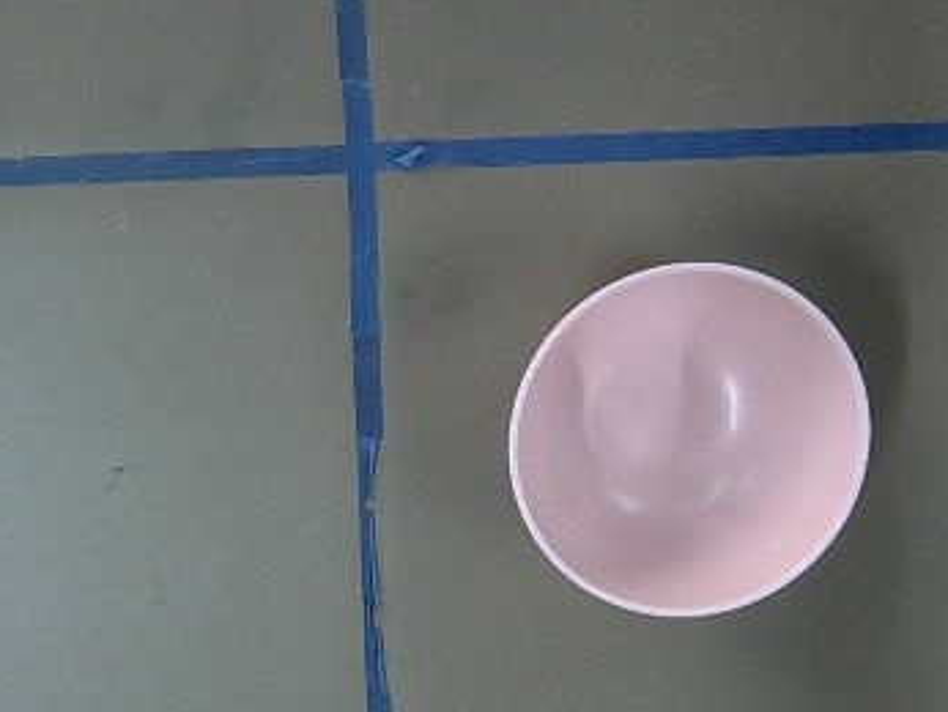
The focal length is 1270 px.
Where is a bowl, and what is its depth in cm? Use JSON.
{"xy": [689, 423], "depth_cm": 46.6}
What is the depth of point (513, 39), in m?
0.435
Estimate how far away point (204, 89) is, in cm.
43.4
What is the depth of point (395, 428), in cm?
46.4
